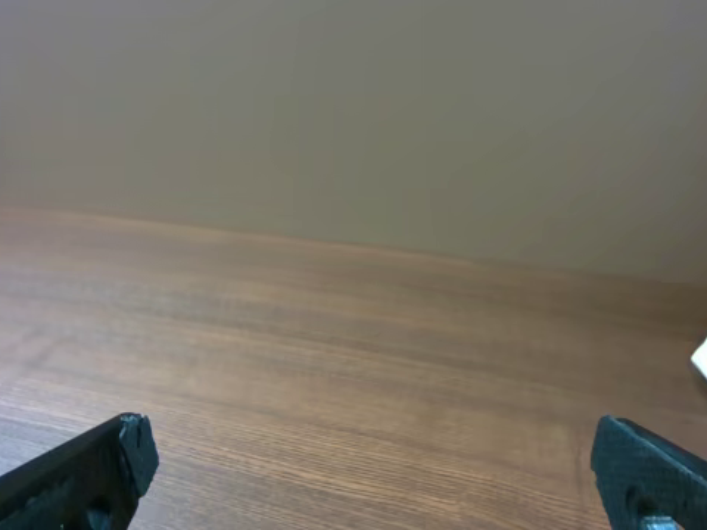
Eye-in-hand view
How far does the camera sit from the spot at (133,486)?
9.1 centimeters.
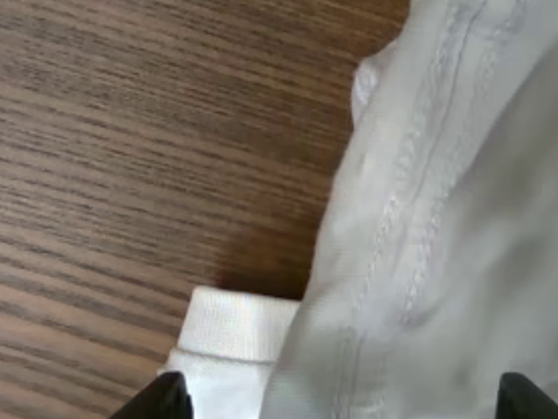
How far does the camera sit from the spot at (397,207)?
12.8 centimeters.
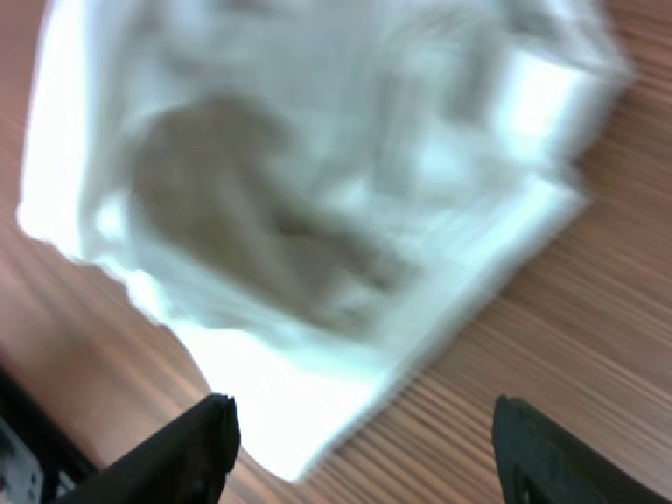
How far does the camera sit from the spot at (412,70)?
17.1 centimeters.
